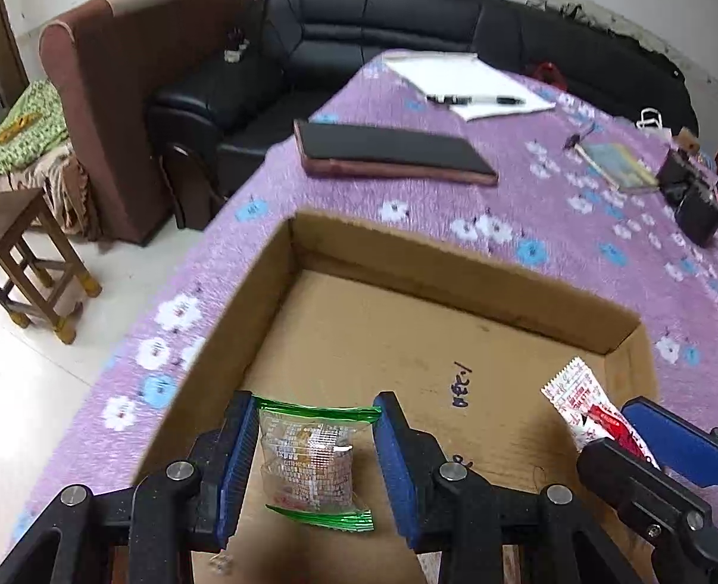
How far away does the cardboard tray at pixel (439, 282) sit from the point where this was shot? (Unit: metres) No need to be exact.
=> ~0.18 metres
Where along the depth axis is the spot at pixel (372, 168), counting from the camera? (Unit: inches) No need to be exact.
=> ~10 inches
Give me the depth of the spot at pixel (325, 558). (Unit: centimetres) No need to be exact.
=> ~11 centimetres
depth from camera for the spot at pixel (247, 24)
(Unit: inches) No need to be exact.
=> ~45 inches
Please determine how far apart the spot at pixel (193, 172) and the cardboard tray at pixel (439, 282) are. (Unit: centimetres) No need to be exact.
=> ~115 centimetres
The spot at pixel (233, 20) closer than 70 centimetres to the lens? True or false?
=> false
